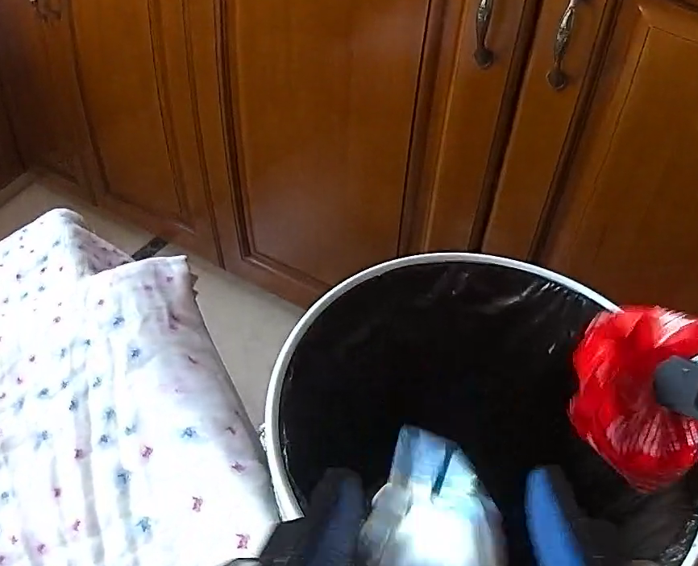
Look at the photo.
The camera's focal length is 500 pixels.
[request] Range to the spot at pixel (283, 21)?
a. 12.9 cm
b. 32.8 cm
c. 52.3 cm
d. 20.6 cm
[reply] c.
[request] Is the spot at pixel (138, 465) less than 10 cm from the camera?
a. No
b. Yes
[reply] a.
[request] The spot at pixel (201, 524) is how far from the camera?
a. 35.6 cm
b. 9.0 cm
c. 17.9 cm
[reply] c.
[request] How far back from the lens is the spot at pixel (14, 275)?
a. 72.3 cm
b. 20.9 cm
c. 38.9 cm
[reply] c.
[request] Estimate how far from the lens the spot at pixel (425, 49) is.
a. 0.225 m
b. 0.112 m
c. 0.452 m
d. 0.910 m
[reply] c.
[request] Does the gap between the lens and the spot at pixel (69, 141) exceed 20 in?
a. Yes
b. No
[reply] a.
